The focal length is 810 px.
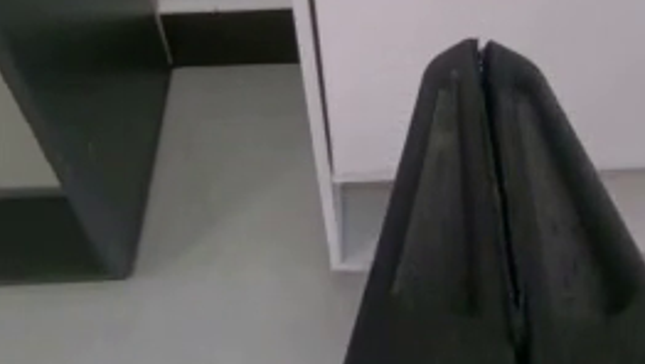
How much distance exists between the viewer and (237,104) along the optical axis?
24.29 inches

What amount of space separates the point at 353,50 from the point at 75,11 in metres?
0.173

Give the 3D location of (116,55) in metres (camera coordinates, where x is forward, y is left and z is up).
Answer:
(0.515, 0.129, 0.081)

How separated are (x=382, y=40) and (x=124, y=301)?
265mm

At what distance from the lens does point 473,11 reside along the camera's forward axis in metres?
0.347

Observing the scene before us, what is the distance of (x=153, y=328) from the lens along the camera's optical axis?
0.519 meters

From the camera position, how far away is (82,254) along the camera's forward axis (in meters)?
0.521

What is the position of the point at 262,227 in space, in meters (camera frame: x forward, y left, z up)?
(0.555, 0.040, -0.030)

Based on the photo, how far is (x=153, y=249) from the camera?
0.552 metres

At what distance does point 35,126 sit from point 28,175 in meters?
0.041

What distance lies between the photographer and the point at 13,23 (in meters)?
0.377

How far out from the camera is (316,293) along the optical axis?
1.718ft

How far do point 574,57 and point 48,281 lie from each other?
35.5 centimetres

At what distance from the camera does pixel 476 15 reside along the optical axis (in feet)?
1.147

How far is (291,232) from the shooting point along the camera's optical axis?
0.551 metres

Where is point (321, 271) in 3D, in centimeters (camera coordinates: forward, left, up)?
(53.3, 0.0, -5.8)
